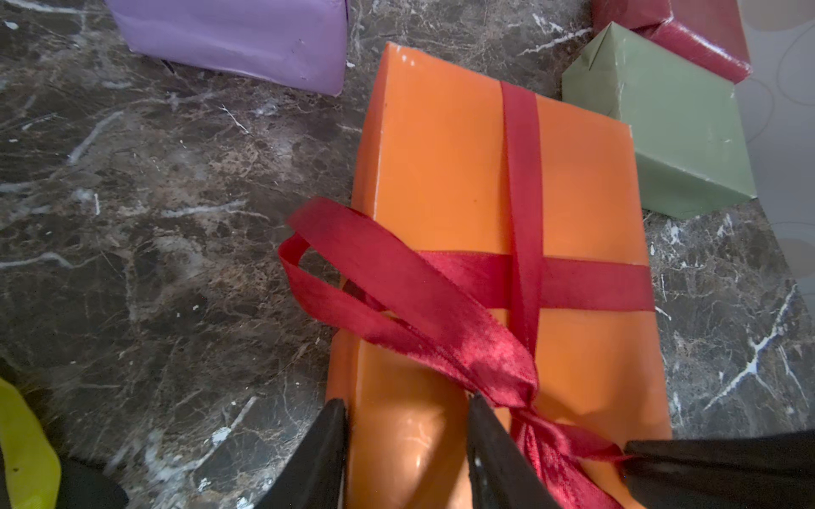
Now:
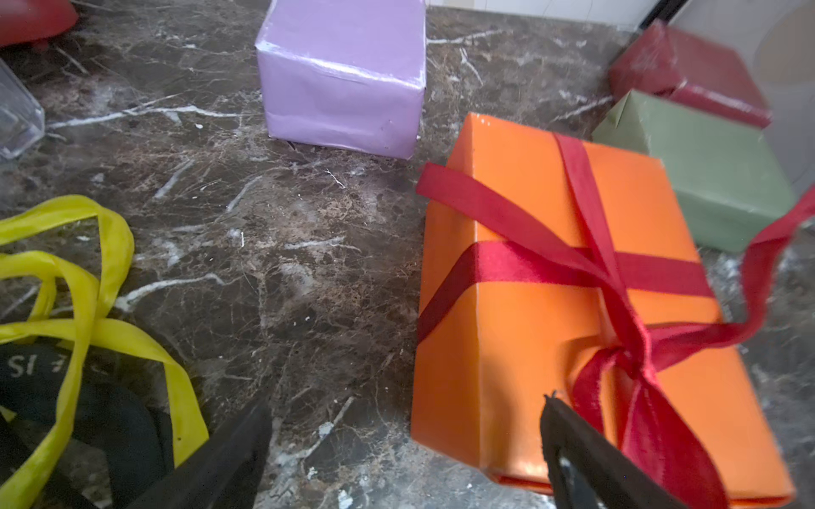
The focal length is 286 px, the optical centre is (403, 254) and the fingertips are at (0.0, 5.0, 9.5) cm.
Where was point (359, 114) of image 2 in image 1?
[257, 28]
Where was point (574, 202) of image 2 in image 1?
[506, 186]
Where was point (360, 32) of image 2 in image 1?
out of view
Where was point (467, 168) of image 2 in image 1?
[376, 133]
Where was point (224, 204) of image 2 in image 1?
[65, 152]
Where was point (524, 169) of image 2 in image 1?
[454, 133]
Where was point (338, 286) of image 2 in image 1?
[237, 266]
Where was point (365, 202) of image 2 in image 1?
[276, 154]
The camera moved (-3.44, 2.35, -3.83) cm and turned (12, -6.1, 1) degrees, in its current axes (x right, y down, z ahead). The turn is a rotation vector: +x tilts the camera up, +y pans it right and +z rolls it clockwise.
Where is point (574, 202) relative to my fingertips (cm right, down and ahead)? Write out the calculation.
Match in image 1: (506, 186)
Lens distortion: small
Without the rotation = (506, 186) rotated by (-12, 6.1, -1) degrees = (538, 243)
Parallax in y = 243 - 202 = 41 px
Pixels from centre = 243 - 254 = -11 px
Depth = (focal length * move down - pixels from centre * move ahead) / parallax = (286 * 2.35 - (-11) * (-3.83)) / 41 = (672.1 - 42.13) / 41 = 629.97 / 41 = 15.4 cm
Right of the camera ≈ 9.3 cm
Down from the camera ≈ -2.6 cm
Offset = (right, down, depth) - fingertips = (9.3, -2.6, 15.4) - (0.0, 5.0, 9.5) = (9.3, -7.6, 5.9) cm
If I closed now, would that point be between the fingertips? no
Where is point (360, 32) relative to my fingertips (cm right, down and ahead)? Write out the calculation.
Match in image 1: out of view, so can't triangulate
Estimated depth ≈ 23.5 cm
Right of the camera ≈ -3.6 cm
Down from the camera ≈ -17.1 cm
Offset = (right, down, depth) - fingertips = (-3.6, -17.1, 23.5) - (0.0, 5.0, 9.5) = (-3.6, -22.1, 14.0) cm
If I closed now, would that point be between the fingertips? no
